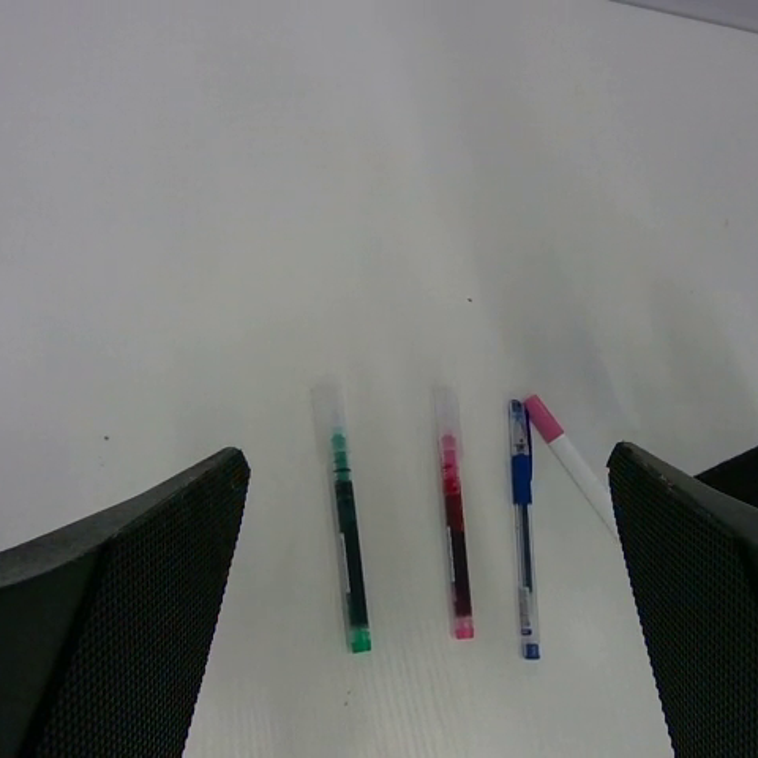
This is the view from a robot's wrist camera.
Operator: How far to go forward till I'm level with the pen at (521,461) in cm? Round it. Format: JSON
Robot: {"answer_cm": 12}
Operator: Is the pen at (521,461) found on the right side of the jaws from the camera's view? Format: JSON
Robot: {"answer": true}
